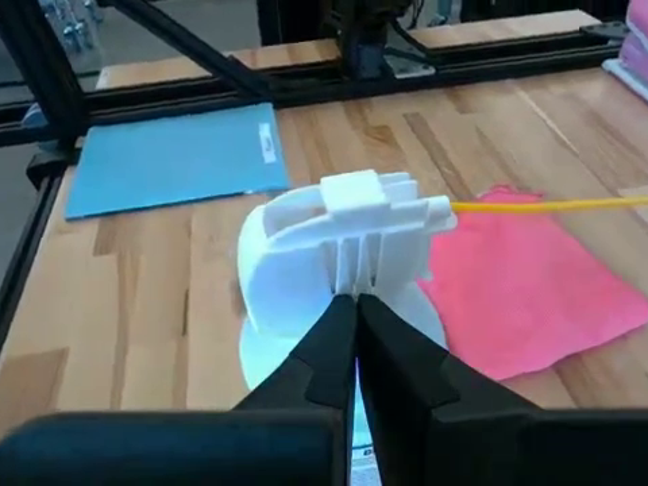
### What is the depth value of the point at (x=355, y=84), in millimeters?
Its depth is about 556mm.

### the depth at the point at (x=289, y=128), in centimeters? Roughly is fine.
The camera is 52cm from the point at (x=289, y=128).

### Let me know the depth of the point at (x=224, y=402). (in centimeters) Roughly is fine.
Maybe 29cm.

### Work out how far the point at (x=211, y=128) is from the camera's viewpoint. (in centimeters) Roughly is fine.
It's roughly 52cm from the lens.

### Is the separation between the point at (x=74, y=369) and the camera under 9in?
No

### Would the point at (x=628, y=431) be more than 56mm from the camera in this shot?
No

